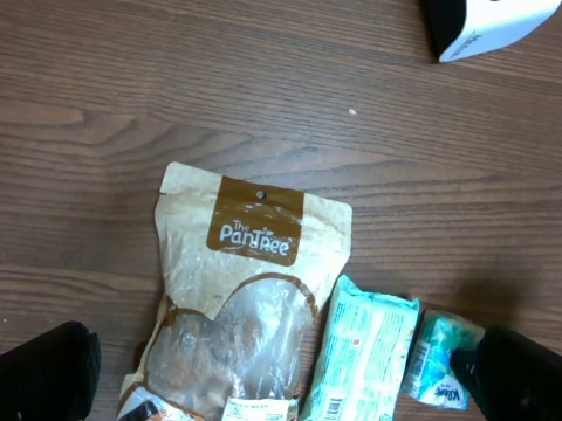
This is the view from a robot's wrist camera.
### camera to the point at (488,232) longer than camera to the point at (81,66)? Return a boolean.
True

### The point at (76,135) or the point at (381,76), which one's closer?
Between the point at (381,76) and the point at (76,135), the one that comes first in depth is the point at (76,135).

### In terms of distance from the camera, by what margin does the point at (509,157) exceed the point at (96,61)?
The distance from the camera to the point at (509,157) exceeds that to the point at (96,61) by 67mm.

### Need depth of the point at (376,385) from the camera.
The picture puts the point at (376,385) at a depth of 311mm.

